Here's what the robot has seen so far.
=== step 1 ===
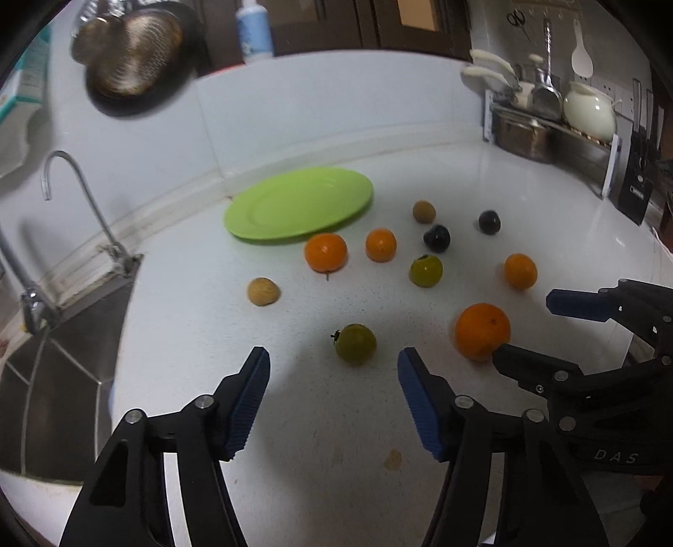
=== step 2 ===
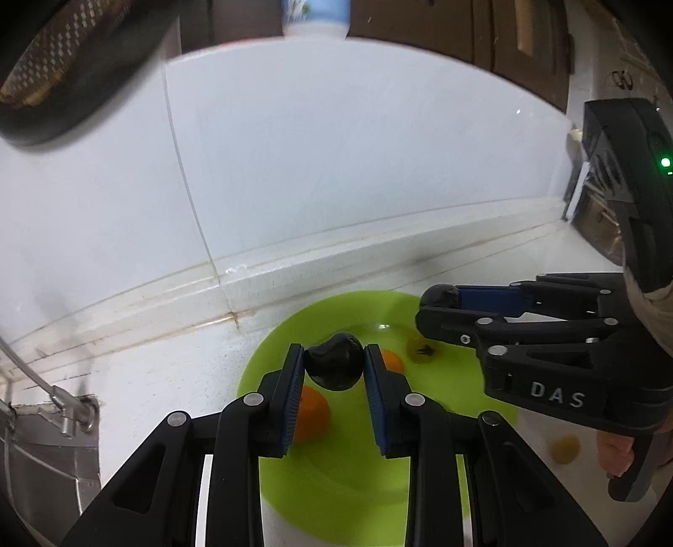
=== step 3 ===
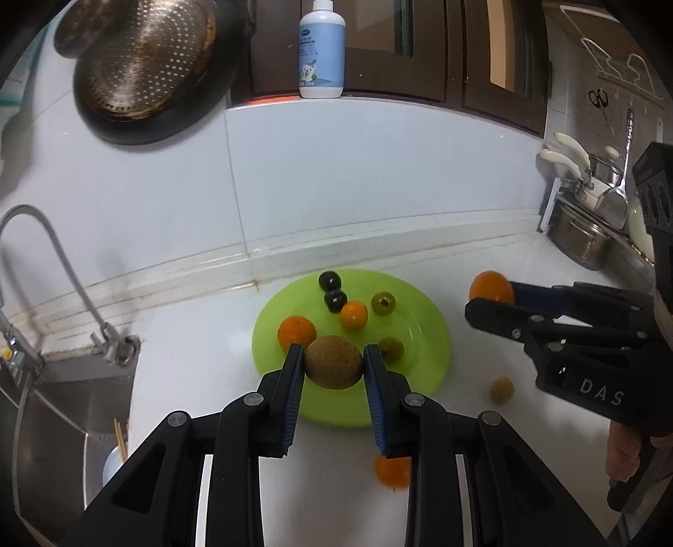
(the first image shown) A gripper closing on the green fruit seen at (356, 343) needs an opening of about three centimetres.
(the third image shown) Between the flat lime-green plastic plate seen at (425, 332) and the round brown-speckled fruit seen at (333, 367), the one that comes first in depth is the round brown-speckled fruit.
